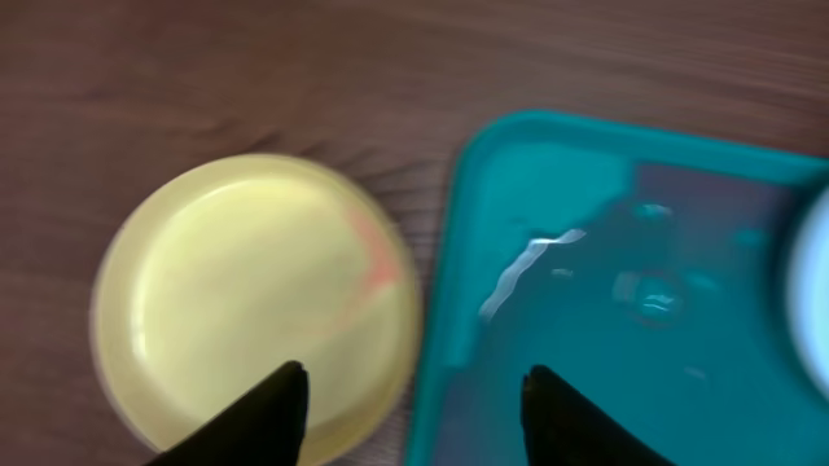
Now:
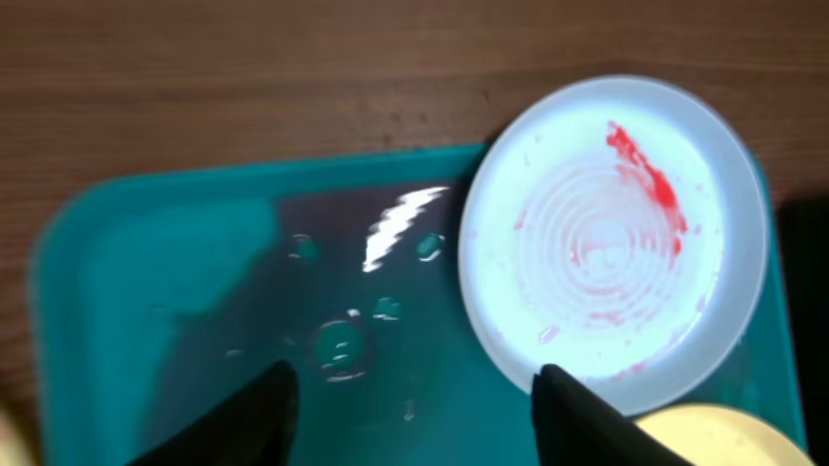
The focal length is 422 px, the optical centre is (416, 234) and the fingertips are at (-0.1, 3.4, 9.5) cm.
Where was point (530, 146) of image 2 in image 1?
out of view
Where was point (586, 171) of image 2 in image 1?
out of view
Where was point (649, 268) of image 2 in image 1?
out of view
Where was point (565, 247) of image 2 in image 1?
out of view
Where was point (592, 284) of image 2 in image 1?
out of view
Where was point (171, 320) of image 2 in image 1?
[527, 232]
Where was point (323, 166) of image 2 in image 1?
[689, 145]
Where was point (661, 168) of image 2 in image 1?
out of view
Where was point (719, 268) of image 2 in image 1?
out of view
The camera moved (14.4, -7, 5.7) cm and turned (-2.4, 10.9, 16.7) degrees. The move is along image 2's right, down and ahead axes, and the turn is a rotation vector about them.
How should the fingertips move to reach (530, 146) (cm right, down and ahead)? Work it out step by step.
In image 1: out of view, so can't triangulate
Depth ≈ 23.2 cm
Right of the camera = (x − centre x) × depth / focal length = (530 − 416) × 23.2 / 422 = 6.3 cm
Down from the camera = (y − centre y) × depth / focal length = (146 − 234) × 23.2 / 422 = -4.8 cm
Offset = (right, down, depth) − fingertips = (6.3, -4.8, 23.2) − (-0.1, 3.4, 9.5) = (6.4, -8.2, 13.7) cm
Between the fingers? no
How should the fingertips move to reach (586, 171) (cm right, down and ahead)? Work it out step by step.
In image 1: out of view, so can't triangulate
Depth ≈ 24.4 cm
Right of the camera = (x − centre x) × depth / focal length = (586 − 416) × 24.4 / 422 = 9.8 cm
Down from the camera = (y − centre y) × depth / focal length = (171 − 234) × 24.4 / 422 = -3.6 cm
Offset = (right, down, depth) − fingertips = (9.8, -3.6, 24.4) − (-0.1, 3.4, 9.5) = (9.9, -7.0, 14.9) cm
Between the fingers? no
